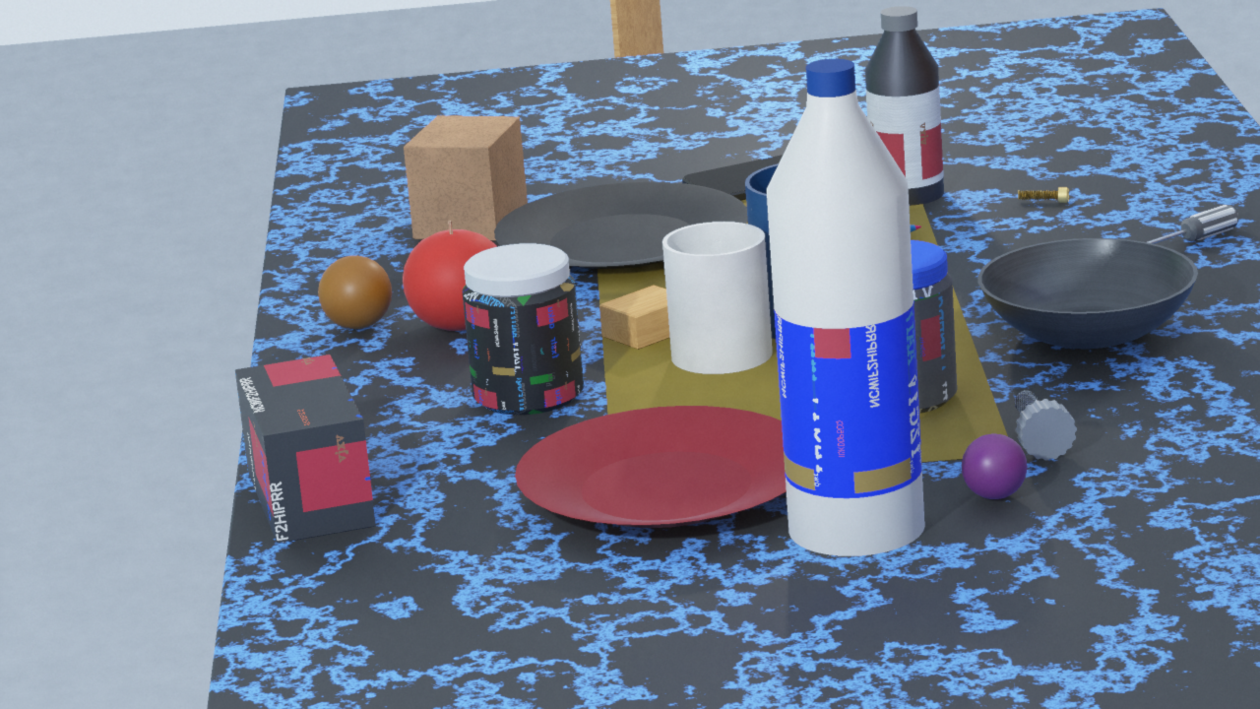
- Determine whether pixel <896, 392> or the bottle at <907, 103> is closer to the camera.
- Pixel <896, 392> sits closer.
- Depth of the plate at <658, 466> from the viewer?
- I'd say 2.26 m.
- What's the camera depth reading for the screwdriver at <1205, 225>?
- Roughly 2.60 m.
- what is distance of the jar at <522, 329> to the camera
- I'd estimate 2.35 m.
